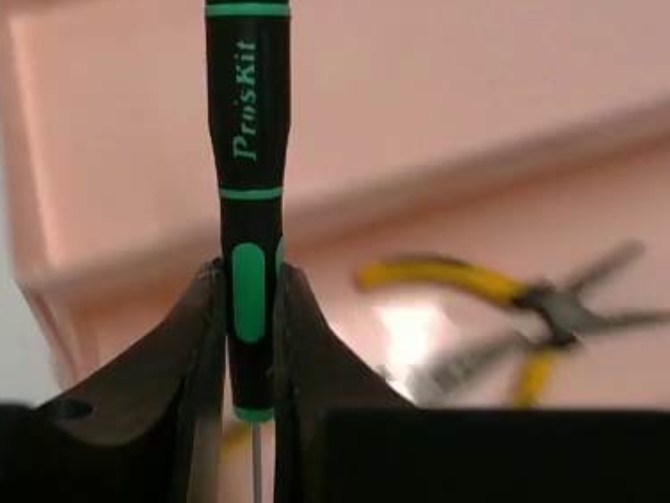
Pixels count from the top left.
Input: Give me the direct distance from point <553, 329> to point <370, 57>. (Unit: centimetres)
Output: About 16.1 cm
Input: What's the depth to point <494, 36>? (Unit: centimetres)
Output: About 34.3 cm
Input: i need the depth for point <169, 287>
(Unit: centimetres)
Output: About 36.2 cm
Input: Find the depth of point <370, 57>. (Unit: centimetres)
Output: About 33.7 cm
